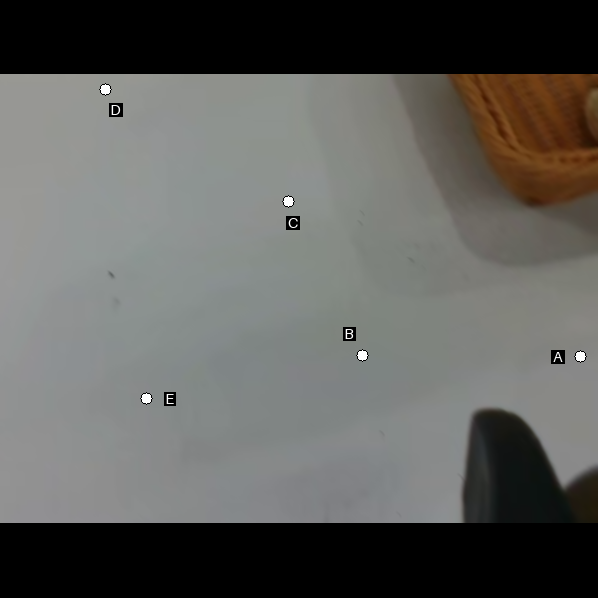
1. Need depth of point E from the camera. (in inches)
18.2 inches
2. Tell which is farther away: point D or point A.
point D
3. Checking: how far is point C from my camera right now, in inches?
20.2 inches
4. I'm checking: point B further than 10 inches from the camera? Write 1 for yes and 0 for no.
1
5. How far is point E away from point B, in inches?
5.2 inches
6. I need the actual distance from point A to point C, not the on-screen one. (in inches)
8.1 inches
